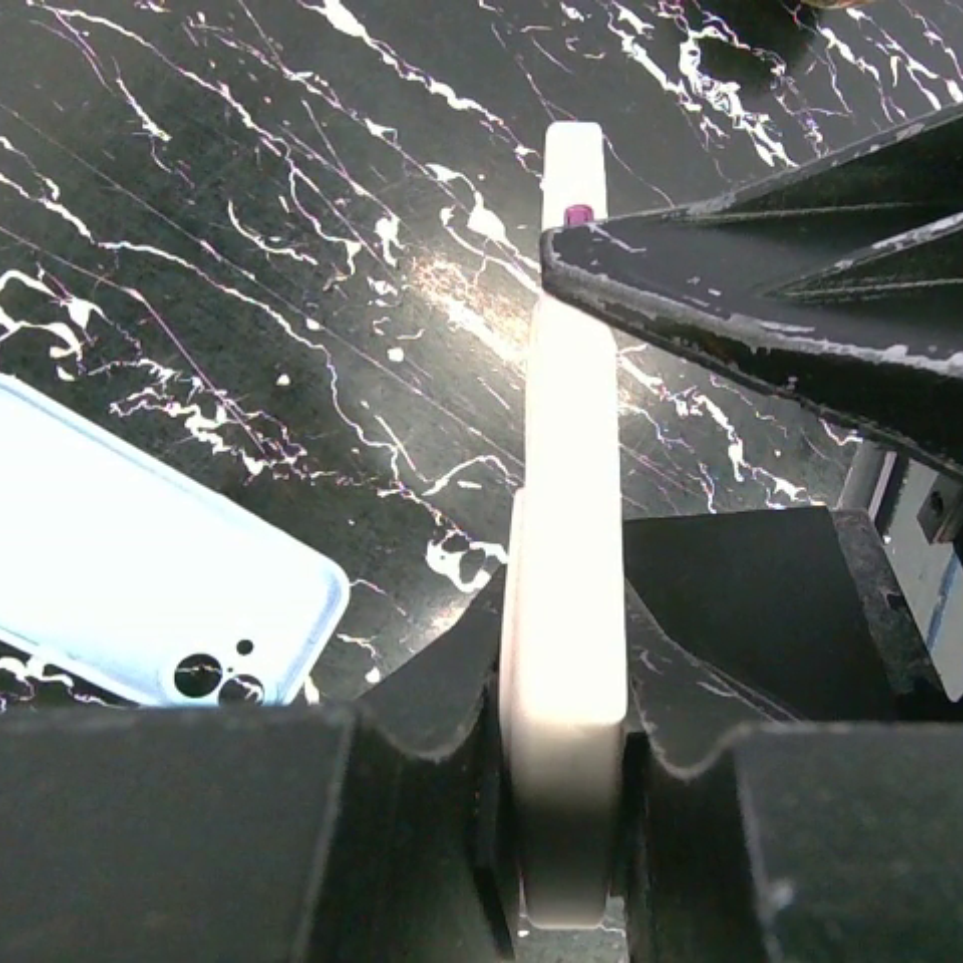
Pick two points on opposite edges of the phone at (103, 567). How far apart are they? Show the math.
Physical size ≈ 7.6 cm
Opposite edges: (51, 662), (161, 466)
Size in the image = sqrt((161 - 51)^2 + (662 - 466)^2) = 225 px
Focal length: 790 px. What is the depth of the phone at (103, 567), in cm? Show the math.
Distance = focal length * physical size / size in the image = 790 * 7.6 / 225 = 26.7 cm
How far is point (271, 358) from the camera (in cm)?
31.5
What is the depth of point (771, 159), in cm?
46.2
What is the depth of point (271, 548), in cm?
30.4
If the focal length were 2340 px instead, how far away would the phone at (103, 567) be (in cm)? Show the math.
Distance = focal length * physical size / size in the image = 2340 * 7.6 / 225 = 79.0 cm
